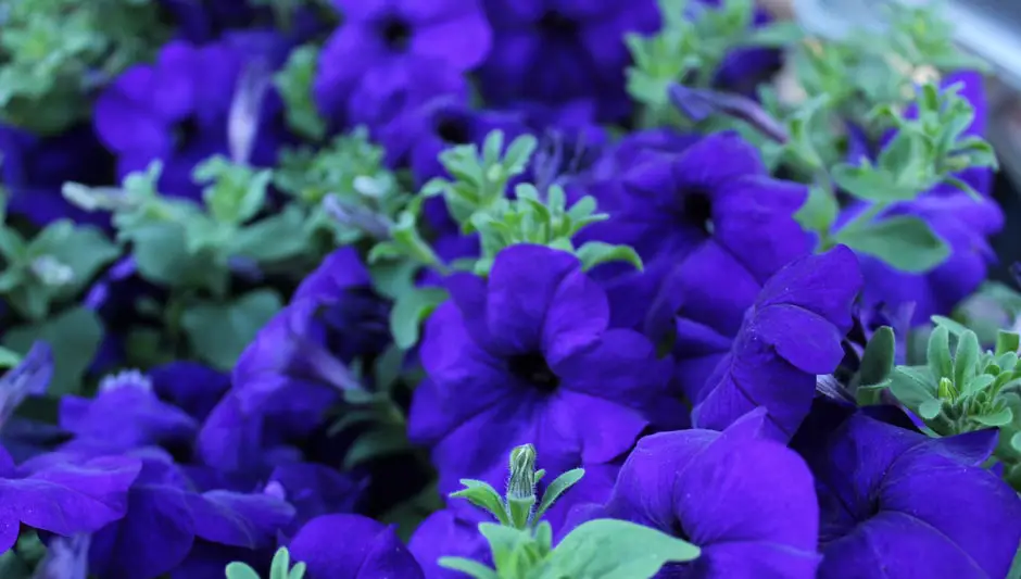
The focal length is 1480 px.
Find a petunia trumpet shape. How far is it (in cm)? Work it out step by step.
Location: (532, 370)
Edges: (419, 386), (667, 362)
Size in pixels = √((667 - 419)² + (386 - 362)²) = 249 px
Actual size ≈ 6.9 cm
Depth = focal length · actual size / size in pixels = 1480 · 6.9 / 249 = 41.0 cm
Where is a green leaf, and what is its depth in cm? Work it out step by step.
Location: (616, 552)
Edges: (550, 556), (696, 546)
Size in pixels = √((696 - 550)² + (556 - 546)²) = 146 px
Actual size ≈ 3.1 cm
Depth = focal length · actual size / size in pixels = 1480 · 3.1 / 146 = 31.4 cm
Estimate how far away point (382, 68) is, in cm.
59.0
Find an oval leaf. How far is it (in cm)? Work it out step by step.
Location: (898, 243)
Edges: (837, 231), (949, 253)
Size in pixels = √((949 - 837)² + (253 - 231)²) = 114 px
Actual size ≈ 3.4 cm
Depth = focal length · actual size / size in pixels = 1480 · 3.4 / 114 = 44.1 cm
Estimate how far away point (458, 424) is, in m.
0.427
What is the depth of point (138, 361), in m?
0.581
